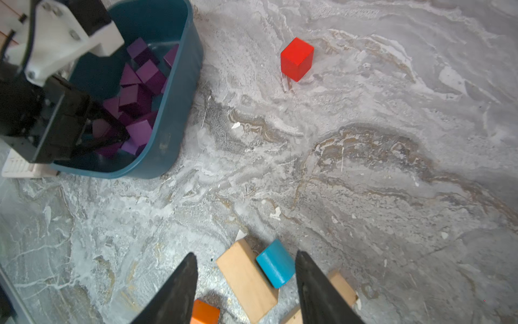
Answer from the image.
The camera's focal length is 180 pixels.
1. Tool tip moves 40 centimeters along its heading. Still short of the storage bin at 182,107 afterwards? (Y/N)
N
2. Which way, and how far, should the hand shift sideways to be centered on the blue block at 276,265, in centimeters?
Close to 2.5 centimeters to the right.
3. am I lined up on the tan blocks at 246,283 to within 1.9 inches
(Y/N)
N
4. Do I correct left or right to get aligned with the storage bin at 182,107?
Left, no doubt.
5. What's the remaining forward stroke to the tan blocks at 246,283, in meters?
It's 0.040 meters.
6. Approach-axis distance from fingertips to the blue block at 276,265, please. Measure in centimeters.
Approximately 4.7 centimeters.
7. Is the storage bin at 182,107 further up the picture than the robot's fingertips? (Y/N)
Y.
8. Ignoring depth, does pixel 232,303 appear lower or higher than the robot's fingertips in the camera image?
In the camera image, pixel 232,303 appears lower than the robot's fingertips.
